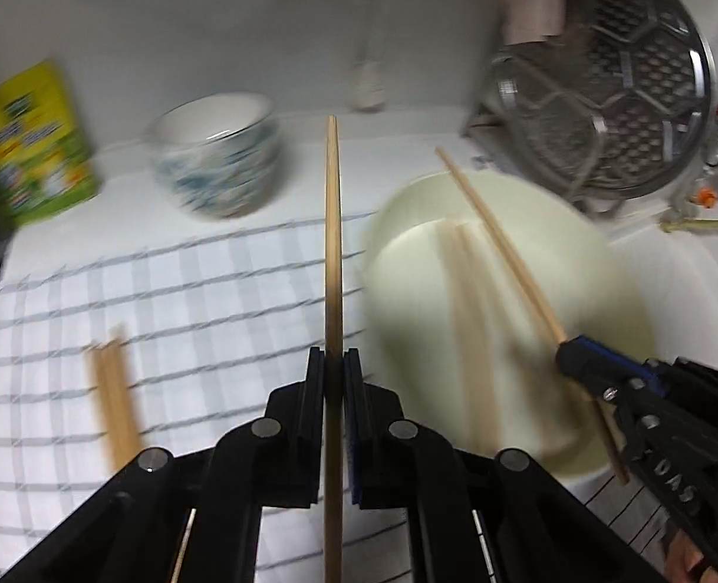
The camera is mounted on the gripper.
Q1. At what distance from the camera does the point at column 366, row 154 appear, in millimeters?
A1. 448

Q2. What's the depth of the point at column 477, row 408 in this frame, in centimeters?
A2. 25.5

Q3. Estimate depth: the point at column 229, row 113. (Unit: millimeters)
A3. 315

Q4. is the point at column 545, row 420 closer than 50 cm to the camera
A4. yes

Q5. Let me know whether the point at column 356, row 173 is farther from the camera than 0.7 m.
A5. no

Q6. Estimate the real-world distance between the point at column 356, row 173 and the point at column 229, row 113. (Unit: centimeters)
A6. 17.0

